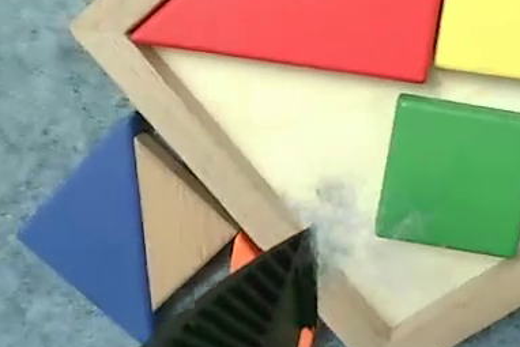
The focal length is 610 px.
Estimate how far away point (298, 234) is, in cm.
12.9
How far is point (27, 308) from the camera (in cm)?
17.8
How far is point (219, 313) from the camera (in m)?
0.102
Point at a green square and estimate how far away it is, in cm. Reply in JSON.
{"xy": [463, 174], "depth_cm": 14.7}
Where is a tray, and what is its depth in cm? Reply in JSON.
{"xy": [483, 291], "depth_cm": 15.9}
